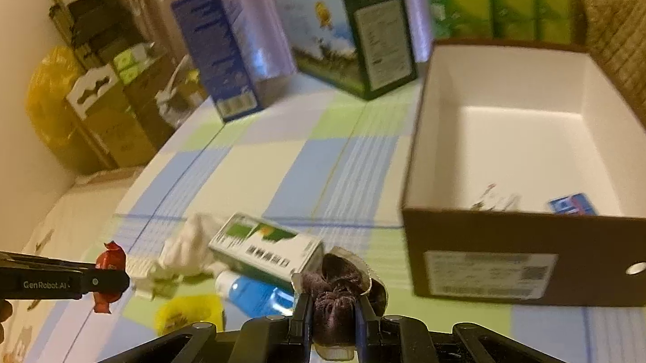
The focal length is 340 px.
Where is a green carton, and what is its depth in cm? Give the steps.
Position in the image: (266, 248)
Endpoints: (256, 279), (274, 224)
Size in the image = sqrt((274 - 256)^2 + (279 - 224)^2) = 58 px
Actual size ≈ 6.2 cm
Depth = focal length * actual size / size in the image = 340 * 6.2 / 58 = 36.3 cm
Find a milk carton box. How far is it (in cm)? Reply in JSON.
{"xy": [352, 38], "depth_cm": 47.7}
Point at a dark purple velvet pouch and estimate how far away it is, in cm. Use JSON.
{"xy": [336, 293], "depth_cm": 13.4}
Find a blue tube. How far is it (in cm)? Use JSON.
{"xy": [256, 293], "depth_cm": 32.6}
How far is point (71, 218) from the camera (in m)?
1.178
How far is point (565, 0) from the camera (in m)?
0.363
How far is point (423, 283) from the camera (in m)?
0.281
